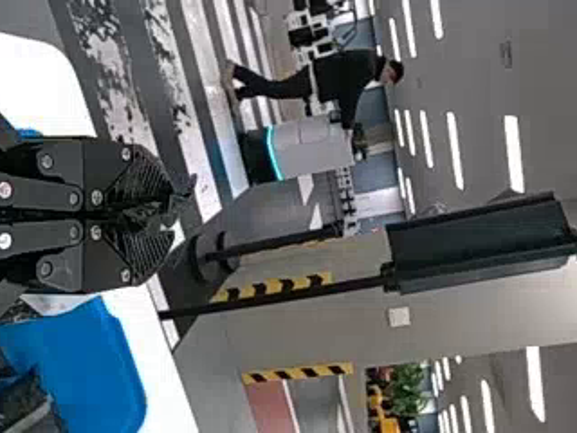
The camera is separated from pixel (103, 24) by 1.95 metres.
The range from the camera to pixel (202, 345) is 2.33 metres.
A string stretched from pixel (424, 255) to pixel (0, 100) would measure 1.54 metres.
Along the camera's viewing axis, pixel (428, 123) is 7.87 metres out.
